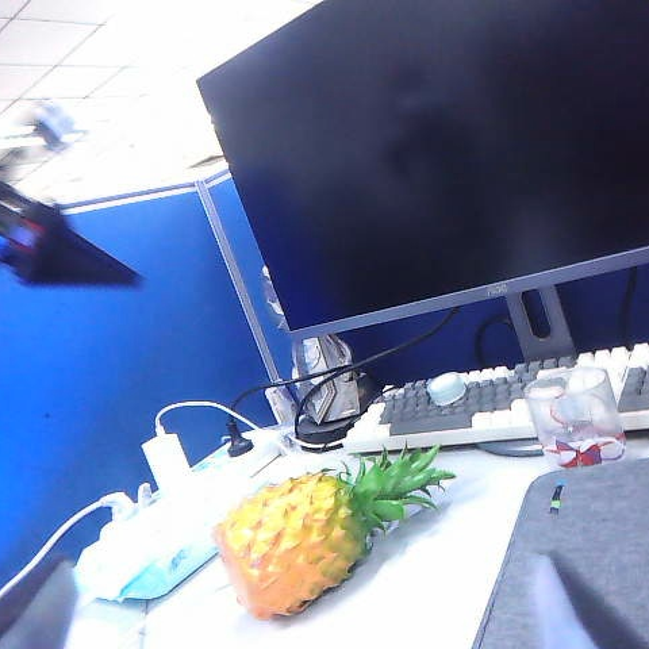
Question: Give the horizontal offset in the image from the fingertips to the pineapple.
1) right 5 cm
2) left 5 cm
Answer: 2)

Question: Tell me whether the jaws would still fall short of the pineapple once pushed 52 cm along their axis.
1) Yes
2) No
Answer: 2)

